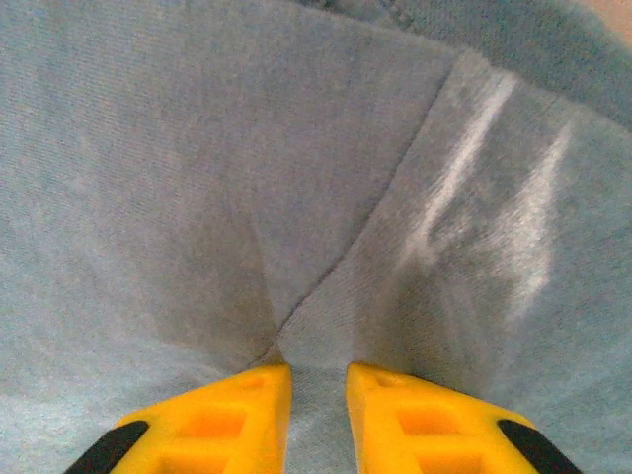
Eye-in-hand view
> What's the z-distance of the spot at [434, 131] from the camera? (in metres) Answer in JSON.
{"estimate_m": 0.066}
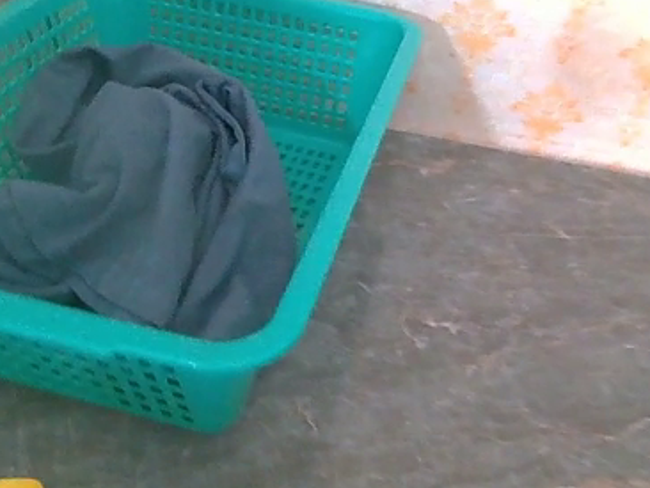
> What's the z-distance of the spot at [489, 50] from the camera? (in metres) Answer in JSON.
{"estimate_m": 0.543}
